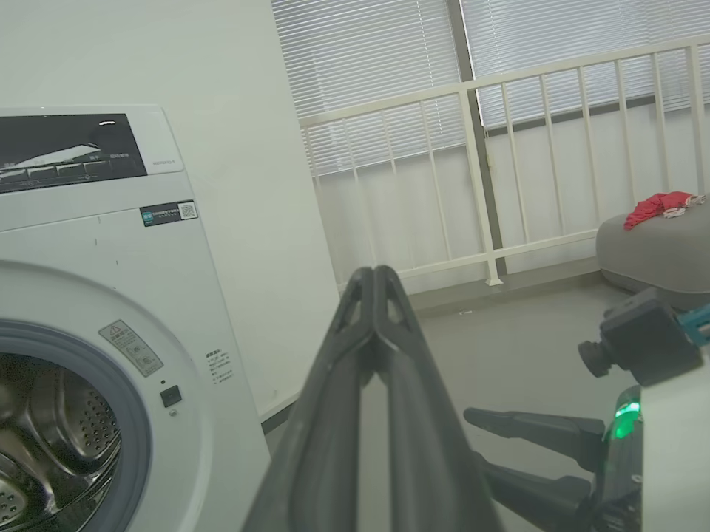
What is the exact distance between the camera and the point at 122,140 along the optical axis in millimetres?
450

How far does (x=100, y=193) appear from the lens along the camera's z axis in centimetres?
42.9

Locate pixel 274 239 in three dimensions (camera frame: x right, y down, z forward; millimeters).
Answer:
(-271, -90, 1232)

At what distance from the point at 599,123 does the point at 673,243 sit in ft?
2.31

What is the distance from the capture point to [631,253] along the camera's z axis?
1.21 metres

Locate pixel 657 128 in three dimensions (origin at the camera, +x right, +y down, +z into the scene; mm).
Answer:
(1277, -582, 1407)

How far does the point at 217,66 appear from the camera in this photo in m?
1.09

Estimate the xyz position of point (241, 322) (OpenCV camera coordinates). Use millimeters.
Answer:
(-349, 174, 1147)

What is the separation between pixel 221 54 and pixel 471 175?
1.01m

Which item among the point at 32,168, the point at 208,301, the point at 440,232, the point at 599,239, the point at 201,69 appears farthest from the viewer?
the point at 440,232

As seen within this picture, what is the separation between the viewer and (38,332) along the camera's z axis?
40.5cm

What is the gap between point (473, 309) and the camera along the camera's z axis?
1.61 metres

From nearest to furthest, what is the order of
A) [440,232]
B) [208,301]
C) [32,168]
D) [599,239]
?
[32,168] < [208,301] < [599,239] < [440,232]

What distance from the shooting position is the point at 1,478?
41.0cm

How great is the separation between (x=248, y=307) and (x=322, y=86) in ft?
3.27

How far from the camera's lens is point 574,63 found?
1.38 meters

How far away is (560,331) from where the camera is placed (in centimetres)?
126.2

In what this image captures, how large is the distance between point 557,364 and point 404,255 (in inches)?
33.06

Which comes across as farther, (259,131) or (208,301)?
(259,131)

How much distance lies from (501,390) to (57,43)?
1469 mm

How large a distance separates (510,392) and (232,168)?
1.07 meters

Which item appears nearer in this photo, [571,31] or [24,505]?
[24,505]

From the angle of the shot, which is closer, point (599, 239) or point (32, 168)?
point (32, 168)
